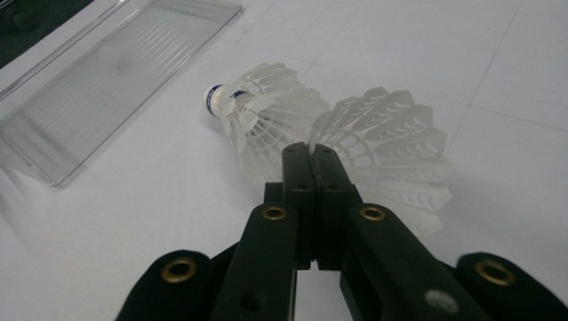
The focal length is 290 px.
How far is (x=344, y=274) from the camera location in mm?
77

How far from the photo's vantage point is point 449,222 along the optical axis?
153mm

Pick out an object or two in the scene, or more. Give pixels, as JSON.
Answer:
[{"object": "feather skirts", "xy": [268, 114]}]

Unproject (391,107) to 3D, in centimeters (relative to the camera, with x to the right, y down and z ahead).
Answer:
(5.0, -2.4, 13.5)

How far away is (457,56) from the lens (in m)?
0.21

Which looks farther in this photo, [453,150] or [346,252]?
[453,150]

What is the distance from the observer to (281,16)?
29.2 cm

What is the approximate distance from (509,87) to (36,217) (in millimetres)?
352

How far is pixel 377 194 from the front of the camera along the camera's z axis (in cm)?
13.7

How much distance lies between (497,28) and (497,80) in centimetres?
5.6

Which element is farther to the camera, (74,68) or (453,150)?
(74,68)

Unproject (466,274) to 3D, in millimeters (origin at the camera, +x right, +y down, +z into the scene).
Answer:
(36, 22, 56)

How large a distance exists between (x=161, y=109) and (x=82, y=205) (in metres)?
0.10

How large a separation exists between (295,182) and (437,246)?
0.344ft

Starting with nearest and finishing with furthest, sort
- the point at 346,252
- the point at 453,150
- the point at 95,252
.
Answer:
the point at 346,252
the point at 453,150
the point at 95,252

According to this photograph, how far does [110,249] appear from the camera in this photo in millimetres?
193

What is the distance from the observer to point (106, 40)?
349mm

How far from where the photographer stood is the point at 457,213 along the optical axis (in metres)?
0.15
